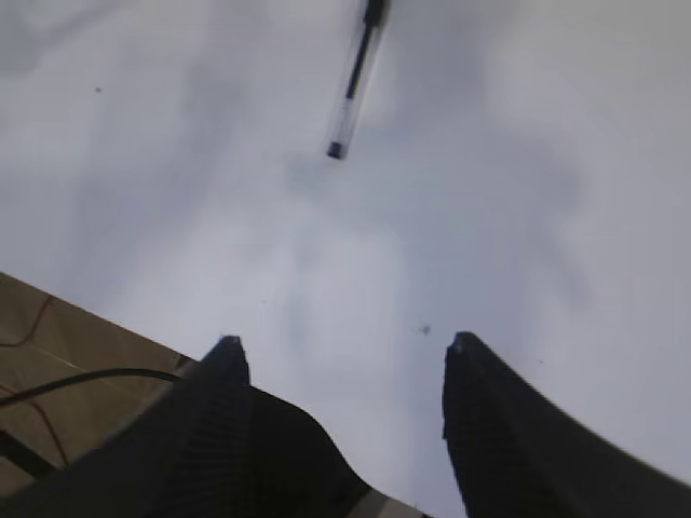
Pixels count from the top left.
viewer distance to the point at (434,155) (cm): 31.5
the point at (64,43) compared to the point at (675,247), nearer: point at (675,247)
the point at (129,287) camera depth (cm): 36.2
depth at the point at (329,69) (cm): 33.4
sensor-to-point at (53,256) distance (cm): 37.8
the point at (227,63) depth (cm): 35.1
